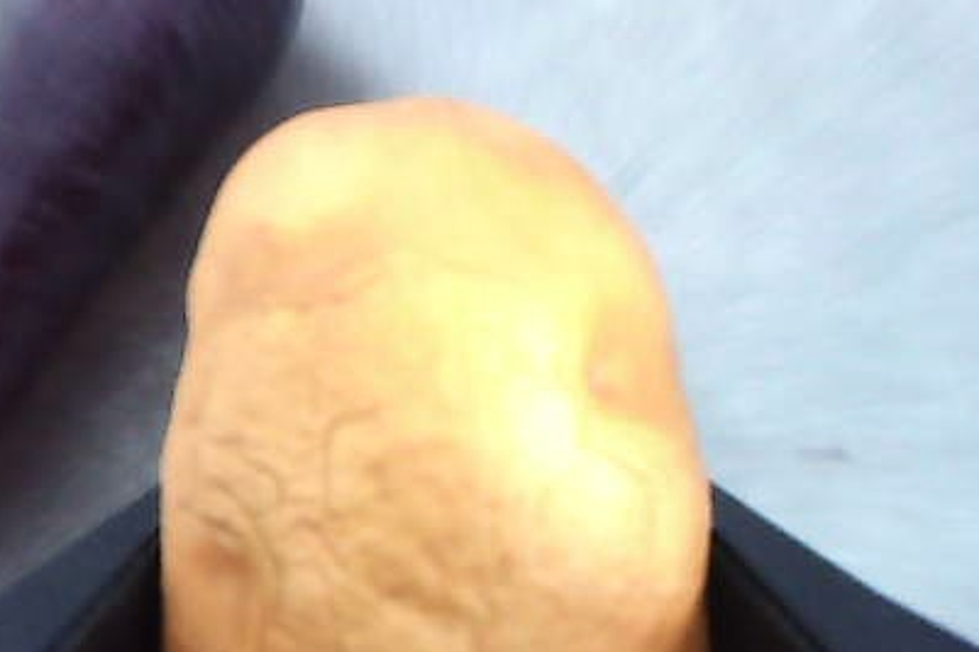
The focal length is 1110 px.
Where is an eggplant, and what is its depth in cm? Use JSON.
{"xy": [50, 250], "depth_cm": 20.0}
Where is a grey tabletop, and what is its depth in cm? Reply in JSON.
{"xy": [853, 54], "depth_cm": 23.0}
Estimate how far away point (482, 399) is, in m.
0.087
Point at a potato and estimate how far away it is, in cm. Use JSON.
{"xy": [438, 496], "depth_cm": 8.5}
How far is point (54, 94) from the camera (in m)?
0.200
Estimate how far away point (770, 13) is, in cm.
23.3
